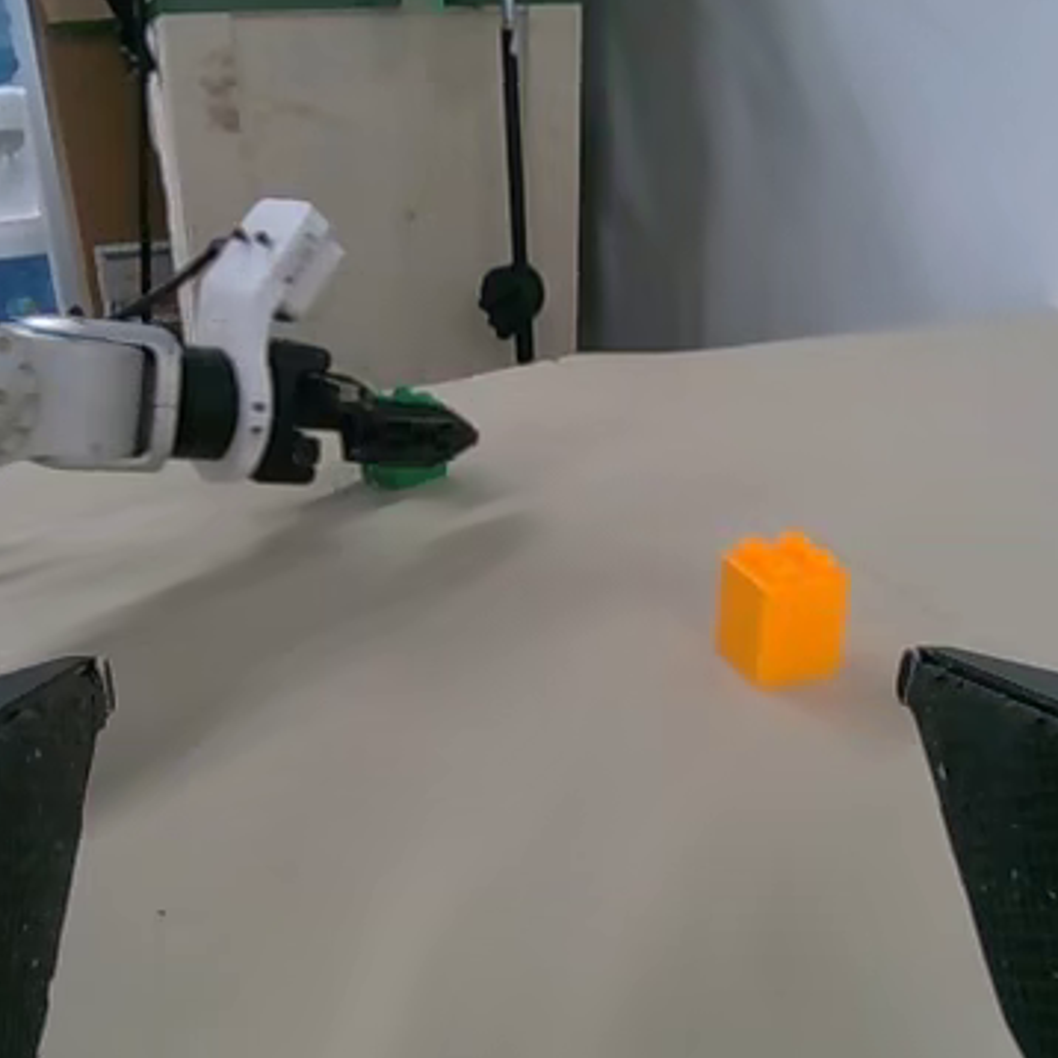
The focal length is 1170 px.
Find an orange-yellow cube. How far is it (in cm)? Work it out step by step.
Pixel: (784, 589)
Edge pixels: (783, 539), (783, 687)
Apparent size = 687 − 539 = 148 px
Actual size ≈ 4.9 cm
Distance = focal length × actual size / apparent size = 1170 × 4.9 / 148 = 38.7 cm
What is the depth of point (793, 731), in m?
0.359
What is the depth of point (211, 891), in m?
0.306
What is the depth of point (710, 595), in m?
0.451
